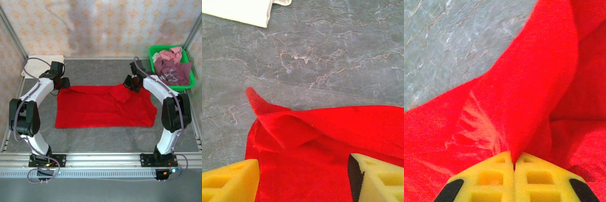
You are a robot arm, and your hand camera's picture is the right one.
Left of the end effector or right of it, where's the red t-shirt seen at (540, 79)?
Confirmed: right.

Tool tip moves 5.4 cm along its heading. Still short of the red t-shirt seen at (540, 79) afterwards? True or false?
True

